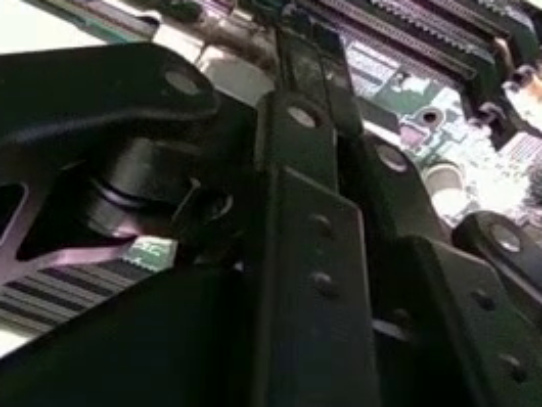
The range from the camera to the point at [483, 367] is 8.5 cm.
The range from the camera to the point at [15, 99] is 9.3 cm.
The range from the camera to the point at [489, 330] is 9.1 cm.
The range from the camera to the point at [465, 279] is 9.9 cm.
